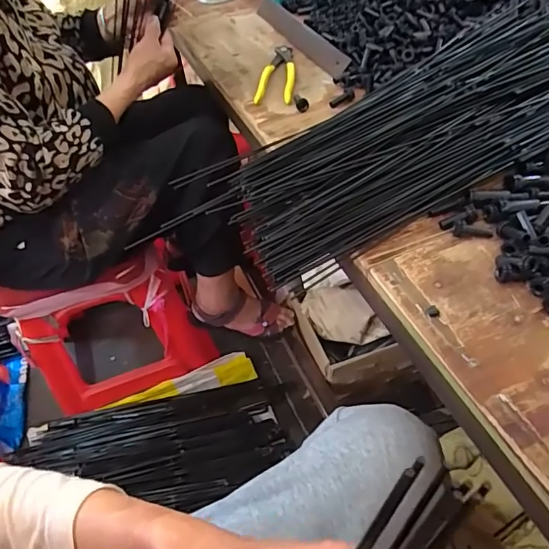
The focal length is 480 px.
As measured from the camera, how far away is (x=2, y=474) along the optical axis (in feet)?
1.16

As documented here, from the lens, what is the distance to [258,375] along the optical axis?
119.4 cm

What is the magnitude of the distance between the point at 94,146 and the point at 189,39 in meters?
0.32

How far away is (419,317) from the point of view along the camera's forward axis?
445 mm

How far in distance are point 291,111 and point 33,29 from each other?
43.2cm

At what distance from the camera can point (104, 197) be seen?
760 millimetres

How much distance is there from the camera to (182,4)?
788mm

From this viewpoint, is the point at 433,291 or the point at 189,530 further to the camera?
the point at 433,291

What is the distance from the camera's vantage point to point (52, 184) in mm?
663

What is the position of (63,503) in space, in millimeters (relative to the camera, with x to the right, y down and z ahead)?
(-138, 149, 314)

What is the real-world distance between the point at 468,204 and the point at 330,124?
210 millimetres

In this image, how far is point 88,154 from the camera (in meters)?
0.69

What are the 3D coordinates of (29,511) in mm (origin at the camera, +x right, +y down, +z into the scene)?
(-161, 156, 316)

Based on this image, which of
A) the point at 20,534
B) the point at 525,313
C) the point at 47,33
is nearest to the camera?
the point at 20,534

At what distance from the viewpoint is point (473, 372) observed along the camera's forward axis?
0.40 metres

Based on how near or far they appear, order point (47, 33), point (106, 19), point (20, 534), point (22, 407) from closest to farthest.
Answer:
point (20, 534), point (47, 33), point (106, 19), point (22, 407)

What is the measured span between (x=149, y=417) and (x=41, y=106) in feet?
2.34

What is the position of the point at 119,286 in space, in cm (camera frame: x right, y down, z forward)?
(-29.7, 2.3, 91.9)

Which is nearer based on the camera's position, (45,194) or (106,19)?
(45,194)

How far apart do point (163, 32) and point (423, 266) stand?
0.59 m

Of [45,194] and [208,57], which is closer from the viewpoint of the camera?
[45,194]

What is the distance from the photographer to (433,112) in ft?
1.91

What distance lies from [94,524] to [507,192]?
48.4 centimetres
